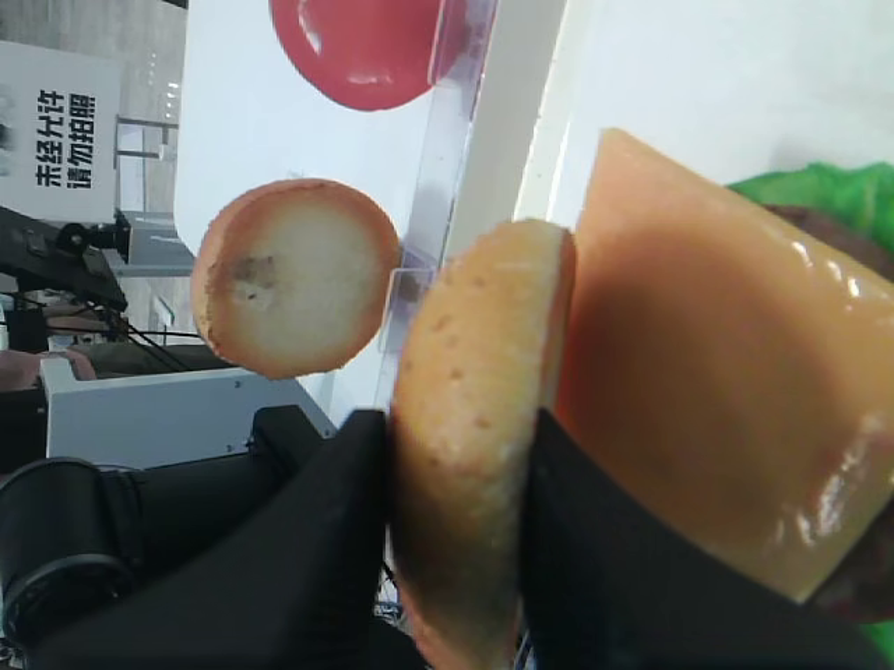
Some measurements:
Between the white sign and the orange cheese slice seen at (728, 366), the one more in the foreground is the orange cheese slice.
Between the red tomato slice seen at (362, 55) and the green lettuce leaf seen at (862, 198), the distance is 18.5 centimeters.
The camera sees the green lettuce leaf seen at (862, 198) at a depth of 14.6 centimeters.
